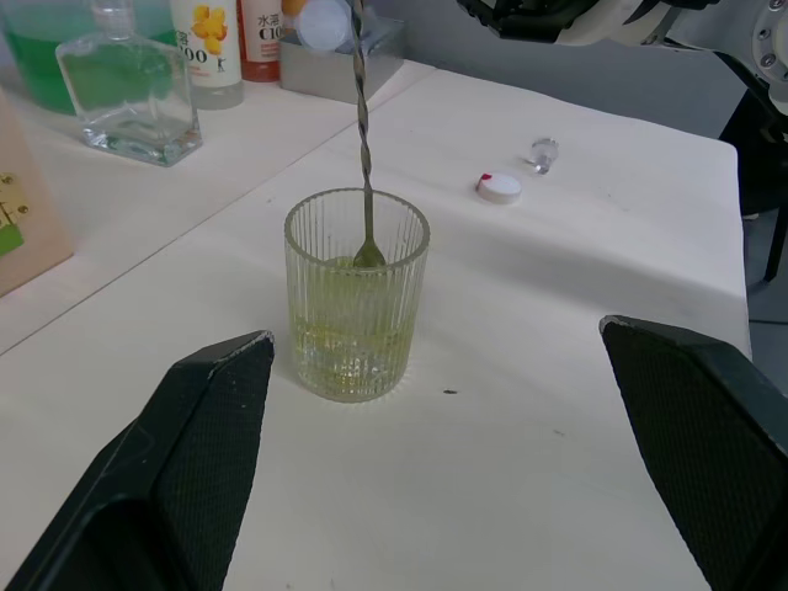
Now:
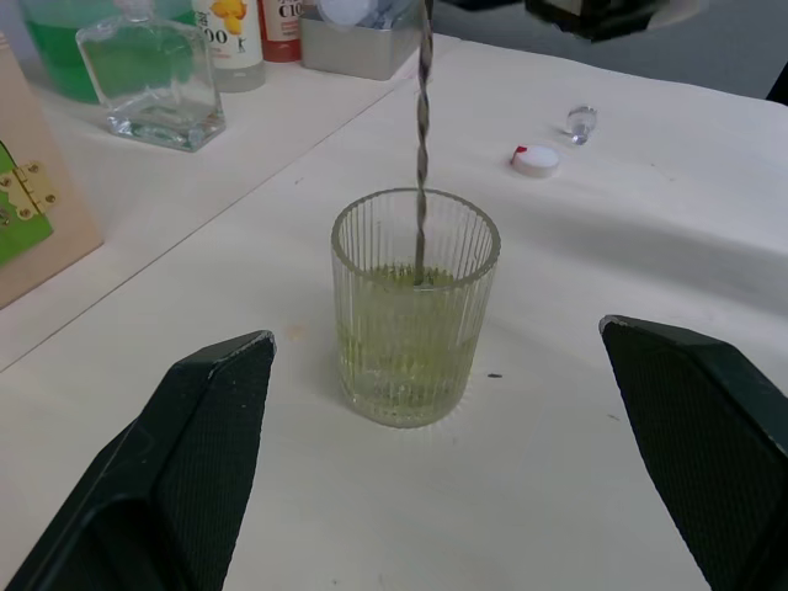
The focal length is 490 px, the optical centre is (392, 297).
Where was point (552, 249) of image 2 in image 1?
[510, 273]
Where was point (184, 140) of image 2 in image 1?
[159, 155]
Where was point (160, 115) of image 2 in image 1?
[137, 129]
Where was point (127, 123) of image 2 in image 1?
[103, 136]
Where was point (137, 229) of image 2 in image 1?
[109, 241]
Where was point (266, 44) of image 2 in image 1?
[245, 65]
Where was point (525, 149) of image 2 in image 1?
[489, 176]
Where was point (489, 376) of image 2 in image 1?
[445, 392]
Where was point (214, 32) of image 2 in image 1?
[194, 52]
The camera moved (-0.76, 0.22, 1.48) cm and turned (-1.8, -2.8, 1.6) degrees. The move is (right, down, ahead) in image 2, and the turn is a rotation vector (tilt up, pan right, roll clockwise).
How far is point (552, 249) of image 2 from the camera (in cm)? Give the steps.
Same point in image 1: (510, 273)
Lens distortion: small
Without the rotation = (510, 273) rotated by (1.8, 2.8, -1.6) degrees = (535, 253)
Disparity in x = 535 - 552 = -17 px
Pixels from centre = 535 - 392 = 143 px
Depth = (focal length * move right - pixels from centre * move ahead) / disparity = (490 * (-0.76) - 143 * 1.48) / (-17) = (-372.4 - 211.64) / (-17) = -584.04 / (-17) = 34.4 cm
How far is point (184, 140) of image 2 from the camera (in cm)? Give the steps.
Same point in image 1: (159, 155)
Lens distortion: small
Without the rotation = (159, 155) rotated by (1.8, 2.8, -1.6) degrees = (182, 148)
Disparity in y = 148 - 140 = 8 px, too small to triangulate
Estimated depth: about 40.9 cm
